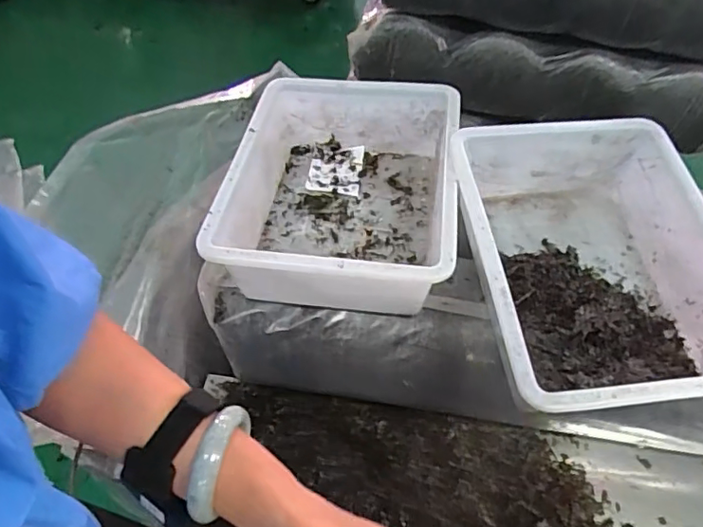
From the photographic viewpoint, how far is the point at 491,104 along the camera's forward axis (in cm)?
129.5

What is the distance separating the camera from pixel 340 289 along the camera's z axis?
62.7 centimetres

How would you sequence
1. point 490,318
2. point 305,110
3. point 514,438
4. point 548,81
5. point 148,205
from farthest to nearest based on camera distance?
point 548,81 > point 148,205 > point 305,110 > point 514,438 > point 490,318

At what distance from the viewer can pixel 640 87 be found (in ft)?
3.865

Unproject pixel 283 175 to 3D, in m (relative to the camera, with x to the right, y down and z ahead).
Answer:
(-0.104, -0.133, 0.853)

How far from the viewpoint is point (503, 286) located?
58.2cm

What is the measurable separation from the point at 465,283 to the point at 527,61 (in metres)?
0.693

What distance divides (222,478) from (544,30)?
110.9 cm

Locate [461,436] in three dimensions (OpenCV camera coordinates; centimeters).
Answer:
(15.0, 23.6, 76.4)

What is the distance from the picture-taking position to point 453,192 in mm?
669

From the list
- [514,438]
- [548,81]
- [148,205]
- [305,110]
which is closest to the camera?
[514,438]

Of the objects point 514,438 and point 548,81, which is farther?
point 548,81

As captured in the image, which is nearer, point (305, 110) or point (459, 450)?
point (459, 450)

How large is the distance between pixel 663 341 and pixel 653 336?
0.014 m

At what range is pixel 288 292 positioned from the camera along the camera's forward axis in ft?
2.178

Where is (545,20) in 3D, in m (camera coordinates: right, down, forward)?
(0.425, -0.532, 1.220)

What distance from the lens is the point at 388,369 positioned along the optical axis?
0.707m

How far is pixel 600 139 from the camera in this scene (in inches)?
29.17

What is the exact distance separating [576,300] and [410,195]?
10.98 inches

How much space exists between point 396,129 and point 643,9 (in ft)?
2.089

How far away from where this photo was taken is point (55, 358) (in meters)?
0.350

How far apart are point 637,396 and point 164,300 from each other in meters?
0.621

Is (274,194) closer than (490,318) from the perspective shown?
No
